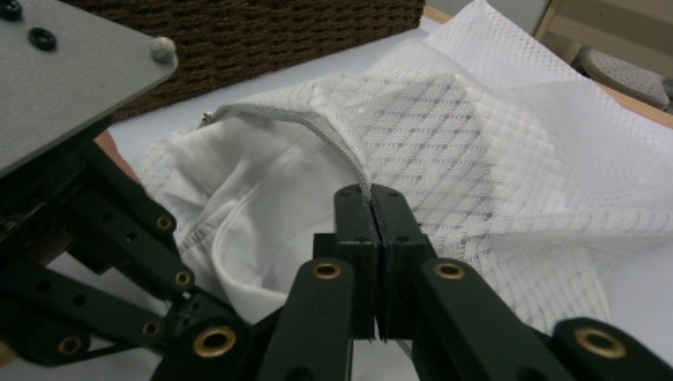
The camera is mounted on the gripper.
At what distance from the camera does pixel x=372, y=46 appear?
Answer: 39.3 centimeters
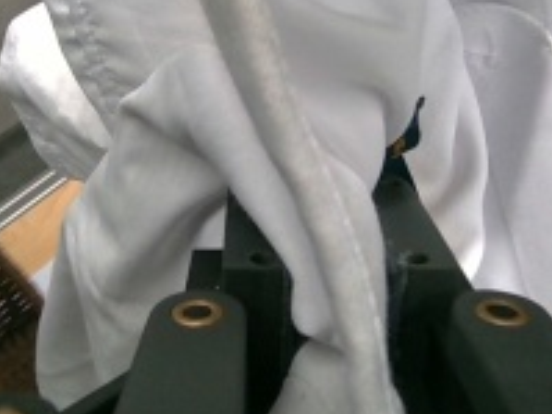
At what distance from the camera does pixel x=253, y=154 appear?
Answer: 8.8 centimeters
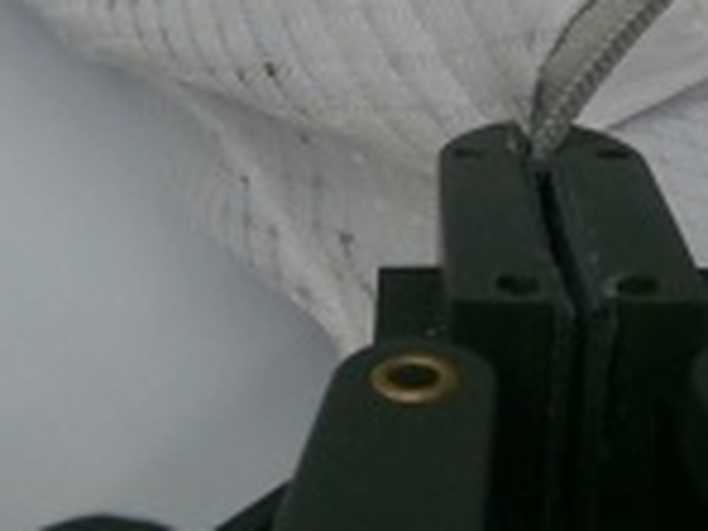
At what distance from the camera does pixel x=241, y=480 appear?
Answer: 17.6 centimeters
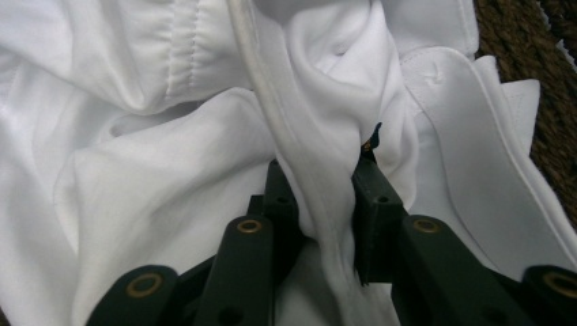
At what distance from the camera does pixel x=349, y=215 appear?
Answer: 8.4 centimeters
